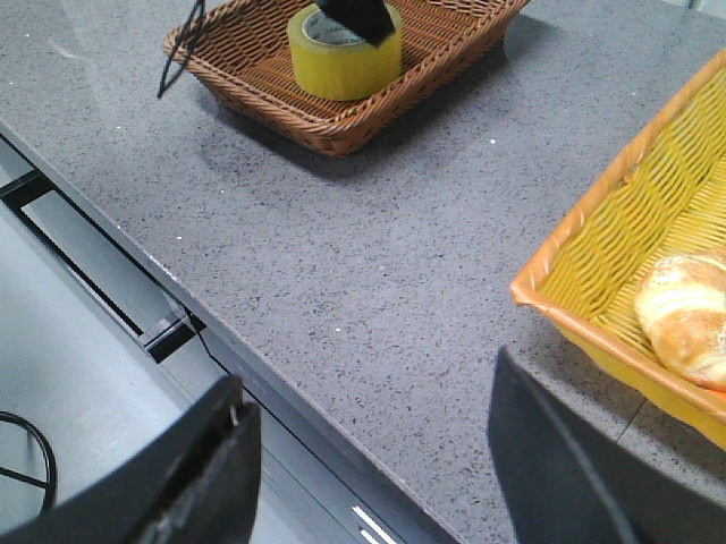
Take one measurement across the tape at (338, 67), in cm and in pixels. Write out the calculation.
Real span ≈ 10.4 cm
Opposite edges: (292, 52), (402, 52)
Apparent span = 402 − 292 = 110 px
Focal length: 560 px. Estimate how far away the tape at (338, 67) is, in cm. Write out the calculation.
Depth = focal length × real span ÷ apparent span = 560 × 10.4 ÷ 110 = 52.9 cm
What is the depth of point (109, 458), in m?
1.227
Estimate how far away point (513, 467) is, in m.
0.100
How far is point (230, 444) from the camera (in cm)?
9.6
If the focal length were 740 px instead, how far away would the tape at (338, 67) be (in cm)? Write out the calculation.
Depth = focal length × real span ÷ apparent span = 740 × 10.4 ÷ 110 = 70.0 cm
